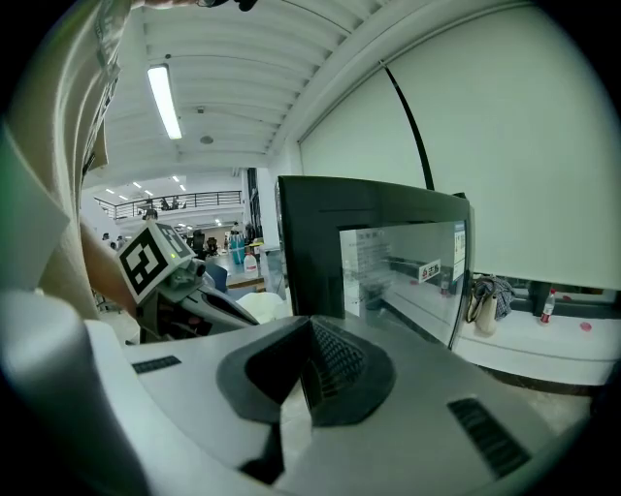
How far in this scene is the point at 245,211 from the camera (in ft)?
21.636

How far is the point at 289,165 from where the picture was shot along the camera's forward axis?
217.7 centimetres

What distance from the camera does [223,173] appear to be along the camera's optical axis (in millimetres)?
6595

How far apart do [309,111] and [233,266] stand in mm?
3746

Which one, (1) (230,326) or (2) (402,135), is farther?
(2) (402,135)

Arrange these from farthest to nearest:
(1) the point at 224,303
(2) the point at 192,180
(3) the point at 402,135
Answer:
(2) the point at 192,180, (3) the point at 402,135, (1) the point at 224,303

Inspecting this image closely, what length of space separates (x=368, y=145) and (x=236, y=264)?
404.4 centimetres

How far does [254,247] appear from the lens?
411.4cm

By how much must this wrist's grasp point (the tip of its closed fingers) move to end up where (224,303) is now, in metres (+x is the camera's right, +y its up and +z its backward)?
(-0.122, -0.035, -0.085)

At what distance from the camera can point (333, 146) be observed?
158.1 centimetres

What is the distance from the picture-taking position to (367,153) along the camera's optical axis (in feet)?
4.020

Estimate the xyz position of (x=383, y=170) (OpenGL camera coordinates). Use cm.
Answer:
(63.7, 65.8, -112.7)

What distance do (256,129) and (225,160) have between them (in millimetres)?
1039

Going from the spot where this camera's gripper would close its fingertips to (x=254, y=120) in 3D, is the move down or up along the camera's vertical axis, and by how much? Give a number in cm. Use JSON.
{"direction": "up", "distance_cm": 204.5}

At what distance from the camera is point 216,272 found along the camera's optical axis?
59.72 inches

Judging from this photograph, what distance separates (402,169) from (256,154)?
306.6 centimetres

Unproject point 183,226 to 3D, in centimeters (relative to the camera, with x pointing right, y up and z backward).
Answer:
(-632.4, 92.4, -590.6)

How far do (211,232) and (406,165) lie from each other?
7.999 meters

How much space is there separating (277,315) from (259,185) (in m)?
3.804

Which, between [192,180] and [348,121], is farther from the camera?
[192,180]

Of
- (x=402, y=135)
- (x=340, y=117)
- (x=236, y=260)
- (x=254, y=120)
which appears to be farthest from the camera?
(x=236, y=260)

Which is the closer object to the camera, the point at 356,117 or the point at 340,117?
the point at 356,117

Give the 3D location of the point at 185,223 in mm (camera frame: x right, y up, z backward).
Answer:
(-6236, 1071, -5947)

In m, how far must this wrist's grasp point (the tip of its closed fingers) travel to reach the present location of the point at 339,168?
1.781

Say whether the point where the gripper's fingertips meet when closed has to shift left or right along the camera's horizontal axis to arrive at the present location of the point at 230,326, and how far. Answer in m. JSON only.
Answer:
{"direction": "left", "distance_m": 0.088}

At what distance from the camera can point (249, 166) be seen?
2.910m

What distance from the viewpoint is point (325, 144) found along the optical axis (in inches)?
66.47
